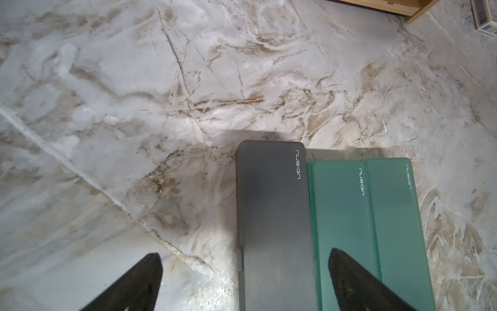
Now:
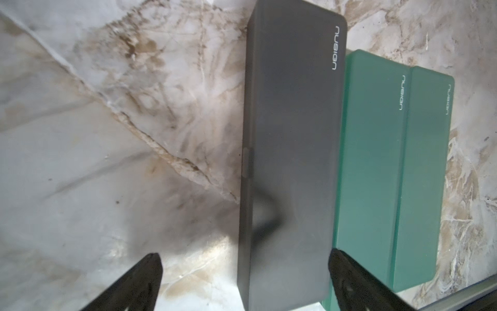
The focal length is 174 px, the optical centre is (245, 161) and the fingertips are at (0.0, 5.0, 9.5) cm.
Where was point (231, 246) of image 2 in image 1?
out of view
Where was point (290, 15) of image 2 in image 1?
[261, 152]
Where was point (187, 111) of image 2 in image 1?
[196, 220]
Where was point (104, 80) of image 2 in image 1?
[142, 210]
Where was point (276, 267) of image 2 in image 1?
out of view
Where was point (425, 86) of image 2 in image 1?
[382, 171]
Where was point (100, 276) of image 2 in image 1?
out of view
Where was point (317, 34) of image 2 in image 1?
[282, 159]
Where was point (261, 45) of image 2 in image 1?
[242, 177]
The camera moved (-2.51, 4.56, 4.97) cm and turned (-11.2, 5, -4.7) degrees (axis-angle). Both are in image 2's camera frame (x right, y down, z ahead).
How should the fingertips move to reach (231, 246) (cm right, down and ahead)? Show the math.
Same point in image 1: out of view, so can't triangulate
Depth by eye: about 13.2 cm
Right of the camera: about -1.1 cm
Down from the camera: about 6.0 cm
Offset = (right, down, depth) - fingertips = (-1.1, 6.0, 13.2) - (0.0, 5.0, 9.5) = (-1.1, 1.0, 3.7) cm
Between the fingers? no
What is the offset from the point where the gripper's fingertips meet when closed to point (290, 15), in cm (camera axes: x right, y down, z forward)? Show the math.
Same point in image 1: (261, 152)
Lens distortion: small
Corrected for the turn = (261, 152) rotated by (11.2, -5, 4.7) degrees = (248, 118)
Disparity in y = 118 - 15 = 103 px
Pixels from centre = 118 - 161 = -43 px
Depth = (focal length * move down - pixels from centre * move ahead) / disparity = (174 * 4.56 - (-43) * 4.97) / 103 = (793.44 - (-213.71)) / 103 = 1007.15 / 103 = 9.8 cm
Right of the camera: about 2.5 cm
Down from the camera: about -7.7 cm
Offset = (right, down, depth) - fingertips = (2.5, -7.7, 9.8) - (0.0, 5.0, 9.5) = (2.5, -12.7, 0.3) cm
Between the fingers? no
